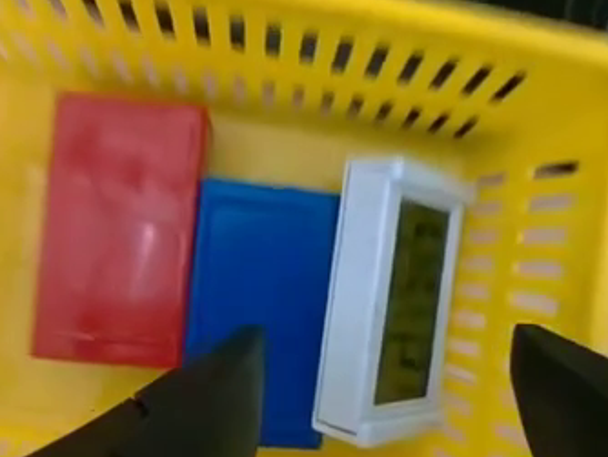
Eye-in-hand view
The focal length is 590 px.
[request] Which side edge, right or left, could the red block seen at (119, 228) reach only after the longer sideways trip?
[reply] right
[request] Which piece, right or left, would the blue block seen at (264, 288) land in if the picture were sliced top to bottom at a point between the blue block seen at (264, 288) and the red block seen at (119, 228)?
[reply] right
